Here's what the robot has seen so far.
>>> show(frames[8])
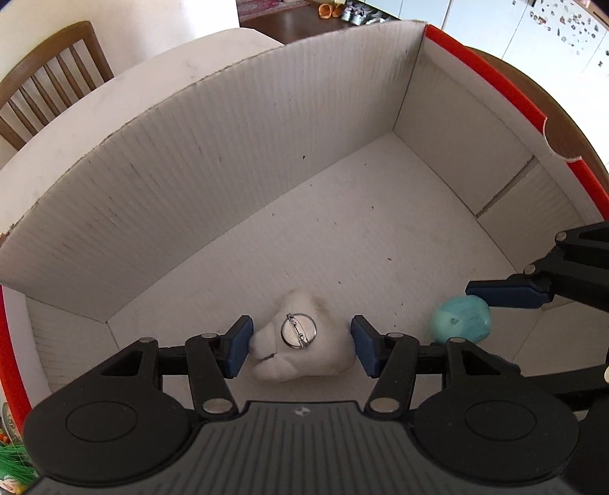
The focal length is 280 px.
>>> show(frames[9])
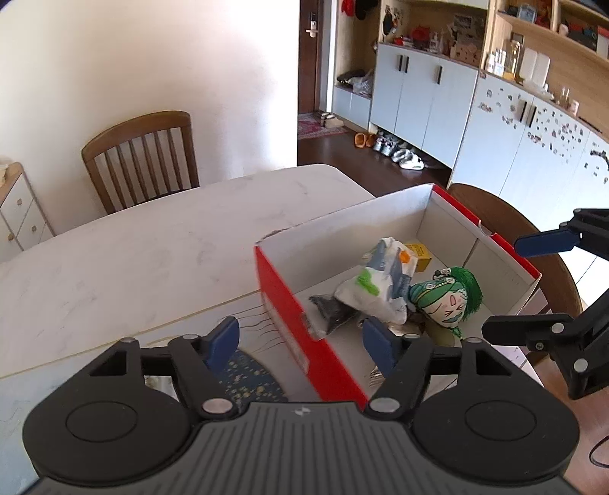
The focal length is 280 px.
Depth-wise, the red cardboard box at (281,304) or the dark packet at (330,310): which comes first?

the red cardboard box

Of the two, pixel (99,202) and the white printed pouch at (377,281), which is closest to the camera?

the white printed pouch at (377,281)

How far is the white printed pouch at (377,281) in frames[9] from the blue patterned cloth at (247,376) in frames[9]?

approximately 17.7 centimeters

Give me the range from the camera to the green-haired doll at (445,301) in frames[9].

approximately 29.3 centimeters

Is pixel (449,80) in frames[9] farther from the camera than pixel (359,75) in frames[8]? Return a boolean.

true

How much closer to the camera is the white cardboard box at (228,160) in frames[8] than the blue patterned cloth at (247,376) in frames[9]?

16.0 centimeters

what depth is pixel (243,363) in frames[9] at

approximately 30.8 centimeters

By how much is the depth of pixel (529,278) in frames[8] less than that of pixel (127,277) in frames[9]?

27.5 centimeters

